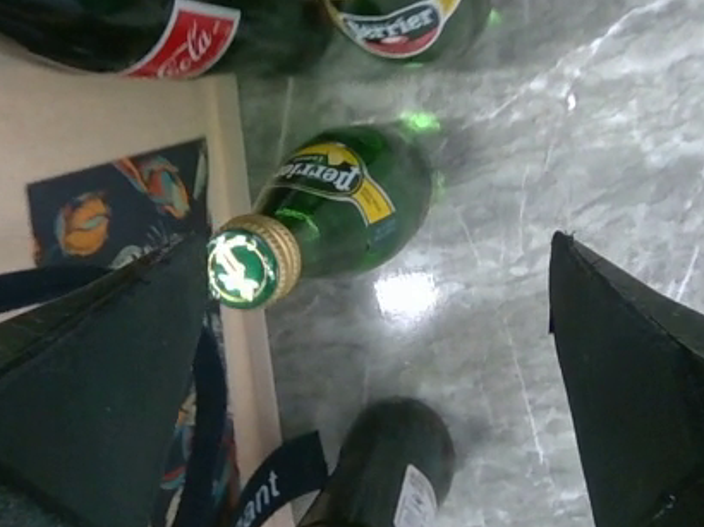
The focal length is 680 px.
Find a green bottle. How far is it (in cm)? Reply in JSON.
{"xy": [335, 210], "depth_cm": 24.5}
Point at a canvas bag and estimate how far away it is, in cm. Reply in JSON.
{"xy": [9, 155], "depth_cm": 23.9}
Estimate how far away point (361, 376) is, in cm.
40.2
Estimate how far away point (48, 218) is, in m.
0.254
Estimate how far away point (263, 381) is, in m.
0.411
